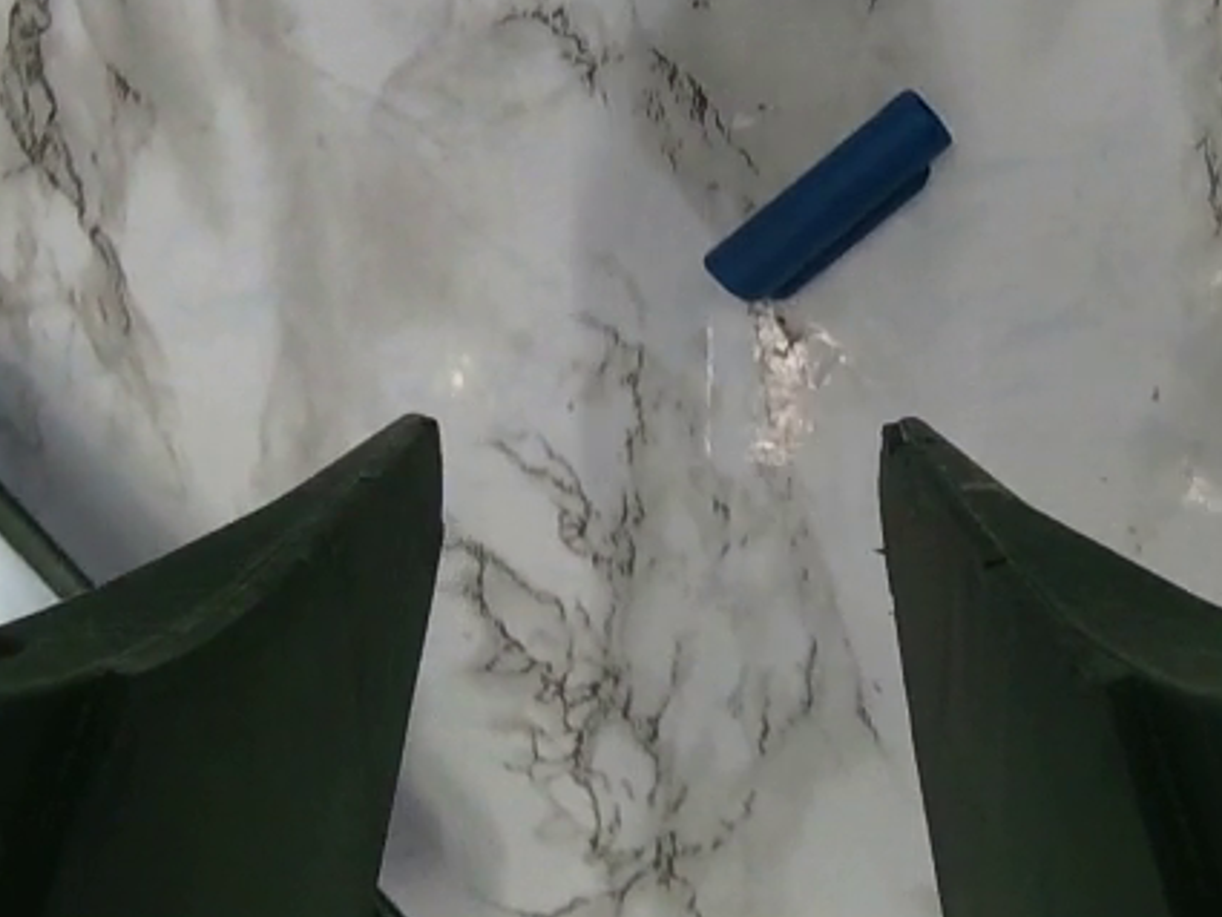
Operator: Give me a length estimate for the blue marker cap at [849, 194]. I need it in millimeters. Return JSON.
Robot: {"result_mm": 42}
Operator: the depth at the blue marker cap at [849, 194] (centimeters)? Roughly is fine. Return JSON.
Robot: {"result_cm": 17}
